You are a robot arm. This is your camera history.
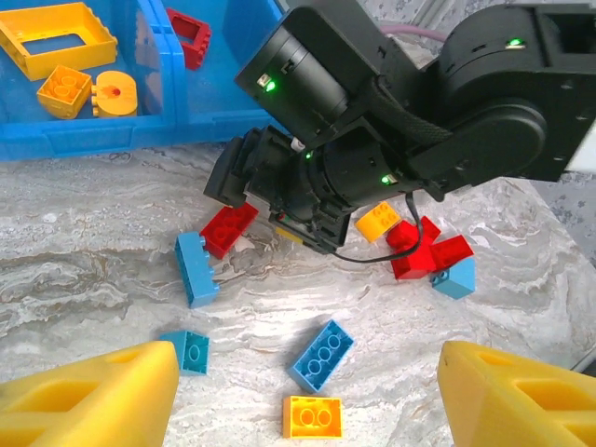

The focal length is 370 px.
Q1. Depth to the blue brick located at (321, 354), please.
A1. 35.0 cm.

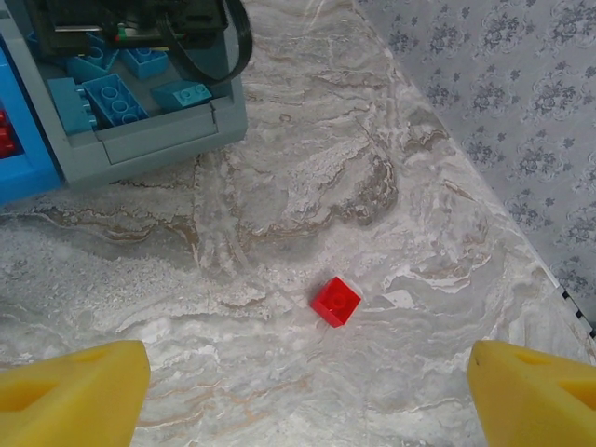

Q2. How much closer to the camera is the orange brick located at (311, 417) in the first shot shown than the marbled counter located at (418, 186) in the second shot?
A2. 13.8 cm.

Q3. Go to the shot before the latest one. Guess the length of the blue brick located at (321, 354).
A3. 6.7 cm.

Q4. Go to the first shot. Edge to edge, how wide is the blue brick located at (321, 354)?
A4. 3.1 cm.

